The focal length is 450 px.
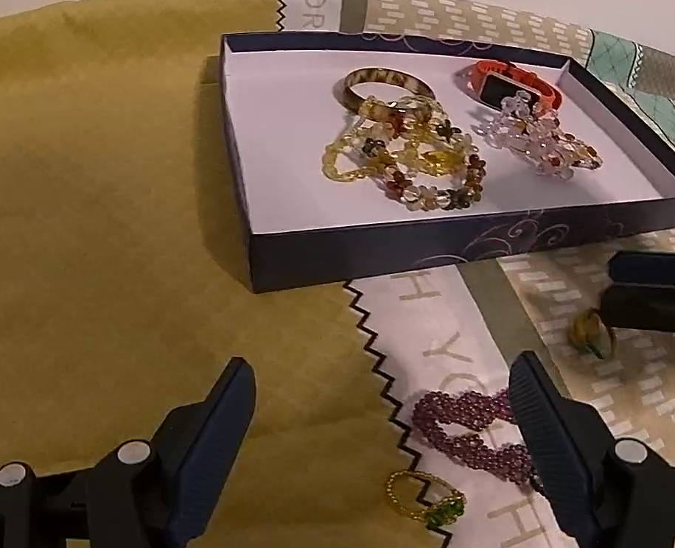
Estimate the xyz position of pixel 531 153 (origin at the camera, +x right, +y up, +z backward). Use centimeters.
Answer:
(11.8, 7.3, -25.2)

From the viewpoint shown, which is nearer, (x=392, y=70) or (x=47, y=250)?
(x=47, y=250)

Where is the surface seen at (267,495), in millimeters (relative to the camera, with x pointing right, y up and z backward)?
(-23, -68, -126)

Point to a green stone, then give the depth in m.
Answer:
(426,499), 0.130 m

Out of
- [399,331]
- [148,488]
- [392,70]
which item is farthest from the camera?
[392,70]

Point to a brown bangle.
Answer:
[382,83]

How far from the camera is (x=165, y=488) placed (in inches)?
2.88

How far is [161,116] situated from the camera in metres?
0.25

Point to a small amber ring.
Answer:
[592, 330]

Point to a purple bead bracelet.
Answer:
(463,422)

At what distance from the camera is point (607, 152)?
28.6cm

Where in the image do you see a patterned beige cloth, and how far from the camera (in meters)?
[636,404], 0.157 meters

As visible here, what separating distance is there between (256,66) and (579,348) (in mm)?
254

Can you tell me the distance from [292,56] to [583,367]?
0.26 m

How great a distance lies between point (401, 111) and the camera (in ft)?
0.82

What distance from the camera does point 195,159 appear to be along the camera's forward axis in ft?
0.73

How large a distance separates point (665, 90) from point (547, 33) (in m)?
0.24

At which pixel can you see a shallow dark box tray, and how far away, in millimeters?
(452, 249), 186 millimeters

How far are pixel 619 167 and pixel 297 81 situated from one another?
237 mm

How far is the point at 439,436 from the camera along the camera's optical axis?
0.14 m

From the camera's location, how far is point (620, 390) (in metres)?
0.16

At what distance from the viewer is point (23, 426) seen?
0.404ft

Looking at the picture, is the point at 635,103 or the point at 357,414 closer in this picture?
the point at 357,414
